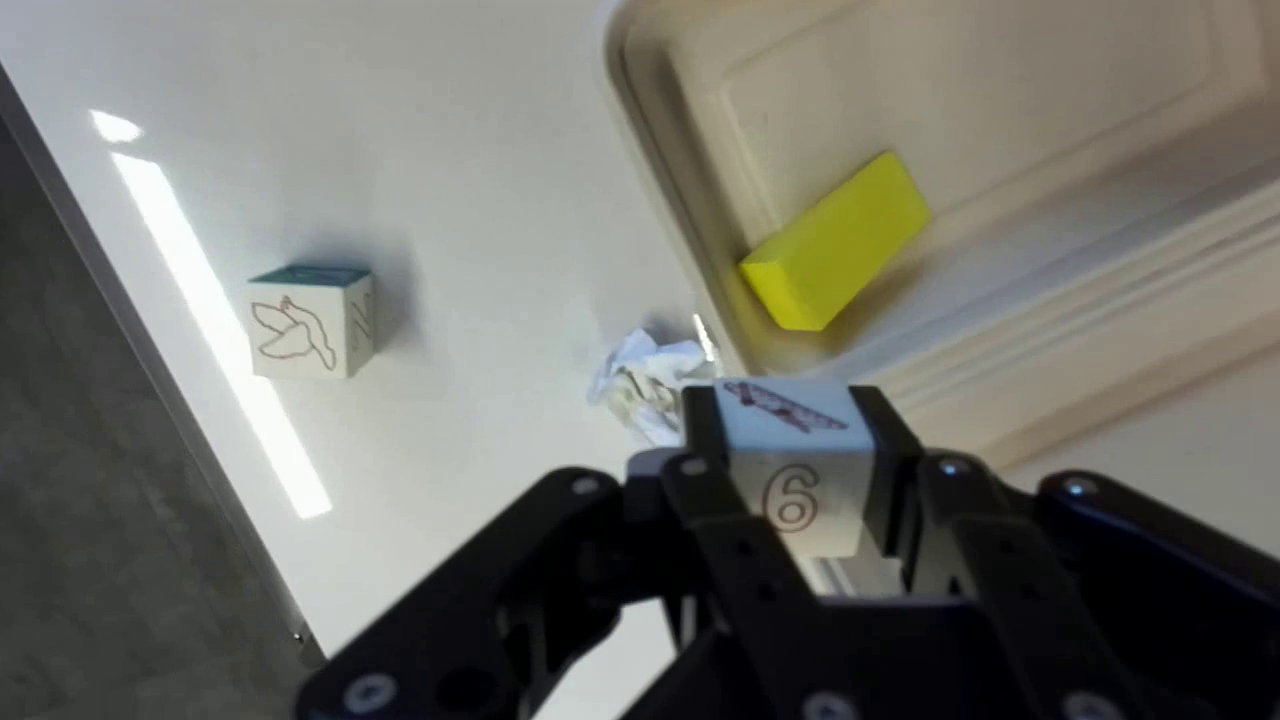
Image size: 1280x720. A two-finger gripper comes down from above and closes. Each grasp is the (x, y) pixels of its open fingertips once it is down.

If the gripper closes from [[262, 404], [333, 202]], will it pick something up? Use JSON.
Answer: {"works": true}

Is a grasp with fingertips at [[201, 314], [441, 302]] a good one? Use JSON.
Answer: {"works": true}

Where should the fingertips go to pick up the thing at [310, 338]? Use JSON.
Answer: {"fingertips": [[204, 317], [439, 315]]}

